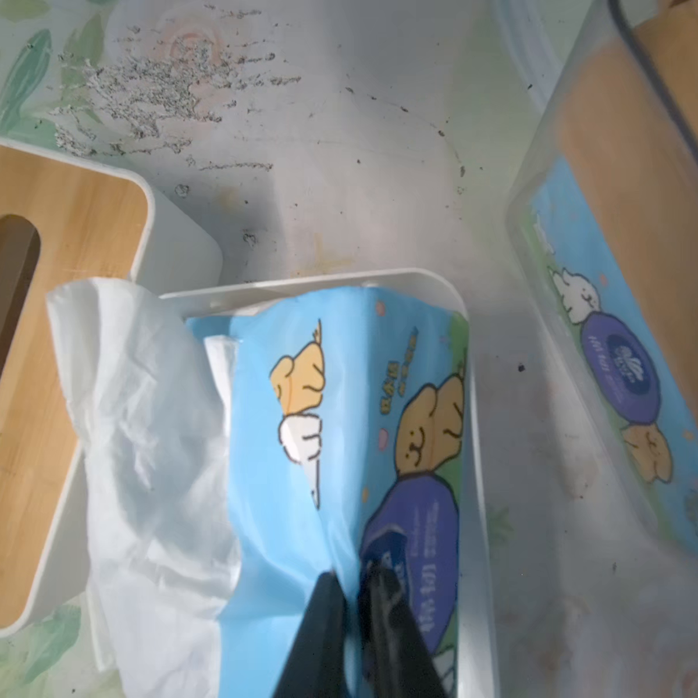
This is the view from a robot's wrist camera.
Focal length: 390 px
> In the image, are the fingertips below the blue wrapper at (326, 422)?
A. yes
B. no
A
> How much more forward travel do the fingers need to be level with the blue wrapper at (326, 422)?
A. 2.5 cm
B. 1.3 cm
B
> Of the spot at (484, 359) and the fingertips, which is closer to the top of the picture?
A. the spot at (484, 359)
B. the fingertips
A
